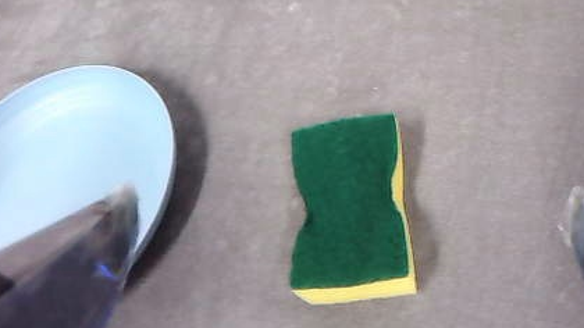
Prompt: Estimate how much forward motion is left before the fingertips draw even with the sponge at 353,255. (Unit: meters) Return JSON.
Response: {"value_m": 0.165}

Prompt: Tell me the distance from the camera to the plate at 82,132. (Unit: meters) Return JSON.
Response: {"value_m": 0.468}

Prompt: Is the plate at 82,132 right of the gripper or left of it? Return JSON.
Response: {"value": "left"}

